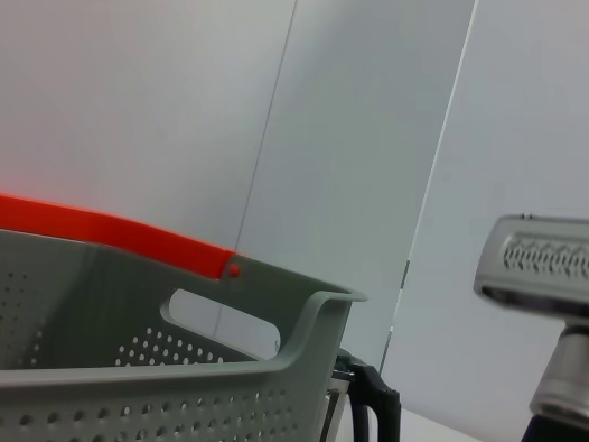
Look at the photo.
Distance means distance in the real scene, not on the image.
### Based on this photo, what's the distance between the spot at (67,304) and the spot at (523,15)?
28.2 inches

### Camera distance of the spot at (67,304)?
20.1 inches

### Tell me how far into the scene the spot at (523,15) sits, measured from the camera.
36.5 inches

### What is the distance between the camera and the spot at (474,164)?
37.1 inches

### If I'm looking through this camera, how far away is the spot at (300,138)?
28.4 inches

